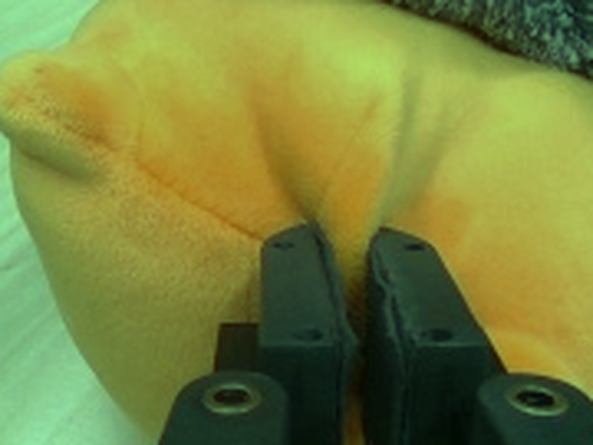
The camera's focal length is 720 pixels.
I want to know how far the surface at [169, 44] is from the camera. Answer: 4.7 inches
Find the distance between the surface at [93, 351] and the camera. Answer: 4.9 inches
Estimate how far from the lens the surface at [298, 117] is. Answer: 4.6 inches
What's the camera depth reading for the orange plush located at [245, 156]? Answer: 4.6 inches
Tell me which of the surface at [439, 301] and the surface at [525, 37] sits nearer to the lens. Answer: The surface at [439, 301]
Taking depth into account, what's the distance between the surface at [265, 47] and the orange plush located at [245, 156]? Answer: 0.8 inches
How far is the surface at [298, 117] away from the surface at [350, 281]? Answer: 1.1 inches
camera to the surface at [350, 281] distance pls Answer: 4.4 inches
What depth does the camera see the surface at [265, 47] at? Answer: 4.8 inches
